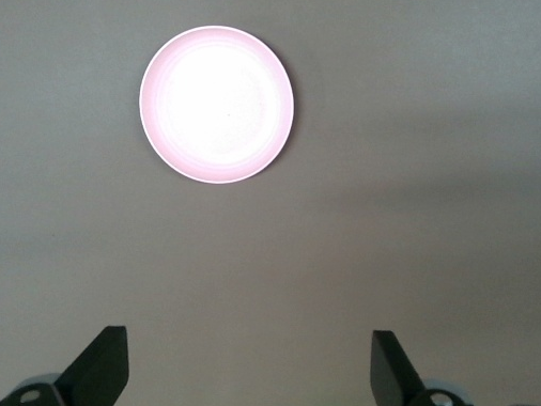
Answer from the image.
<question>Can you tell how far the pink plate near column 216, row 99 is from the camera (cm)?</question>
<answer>54.6</answer>
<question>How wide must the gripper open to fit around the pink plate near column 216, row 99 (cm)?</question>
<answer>19.9</answer>
